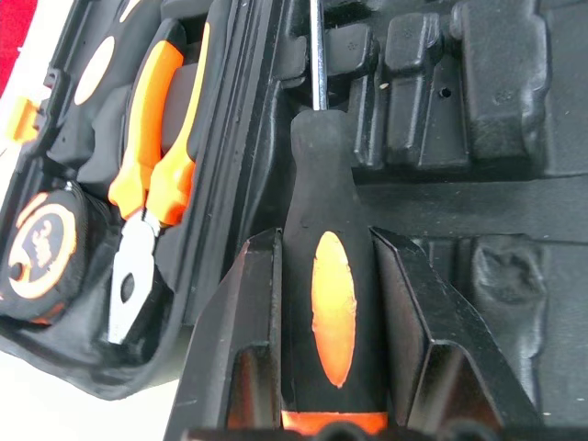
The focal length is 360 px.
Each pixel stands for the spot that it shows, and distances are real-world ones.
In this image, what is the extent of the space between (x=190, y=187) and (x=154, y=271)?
0.033 metres

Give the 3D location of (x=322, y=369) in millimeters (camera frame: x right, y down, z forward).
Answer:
(6, 29, 72)

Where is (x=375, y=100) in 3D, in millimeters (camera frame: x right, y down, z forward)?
(26, -39, 116)

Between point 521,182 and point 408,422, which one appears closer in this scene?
point 408,422

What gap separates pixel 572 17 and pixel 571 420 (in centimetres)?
10.7

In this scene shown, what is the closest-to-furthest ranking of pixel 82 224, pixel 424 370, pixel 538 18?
pixel 424 370, pixel 538 18, pixel 82 224

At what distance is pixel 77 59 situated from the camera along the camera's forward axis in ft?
0.669

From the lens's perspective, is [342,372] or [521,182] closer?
[342,372]

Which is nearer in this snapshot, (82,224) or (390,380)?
(390,380)

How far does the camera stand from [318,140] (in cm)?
9.1

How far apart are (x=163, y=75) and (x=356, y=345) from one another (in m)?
0.149

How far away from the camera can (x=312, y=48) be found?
0.125m

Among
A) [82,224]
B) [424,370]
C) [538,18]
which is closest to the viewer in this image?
[424,370]

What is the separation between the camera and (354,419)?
6.8 cm

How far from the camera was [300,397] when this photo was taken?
0.071 metres

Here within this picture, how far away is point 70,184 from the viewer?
0.556 feet

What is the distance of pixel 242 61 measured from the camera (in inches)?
5.26

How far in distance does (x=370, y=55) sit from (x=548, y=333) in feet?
0.306

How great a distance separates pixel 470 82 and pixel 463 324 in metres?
0.071

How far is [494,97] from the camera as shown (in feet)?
0.309

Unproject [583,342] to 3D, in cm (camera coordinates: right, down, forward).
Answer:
(6.8, 2.8, 8.3)

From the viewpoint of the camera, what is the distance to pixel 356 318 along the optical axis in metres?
0.074

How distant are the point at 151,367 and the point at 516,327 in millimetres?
105
